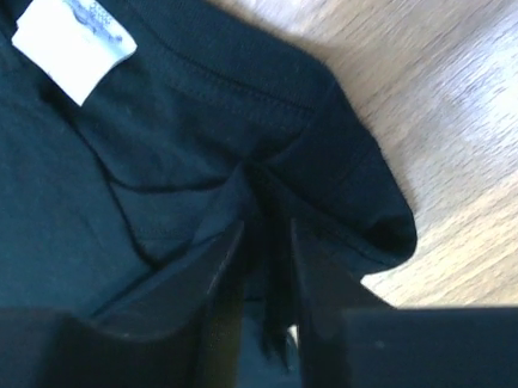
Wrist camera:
> The white neck label — how wide is it in reality (centimeters)?
The white neck label: about 3.1cm.
> How far away from the viewer does the white neck label sit (centimeters)?
I'd say 14.7cm.
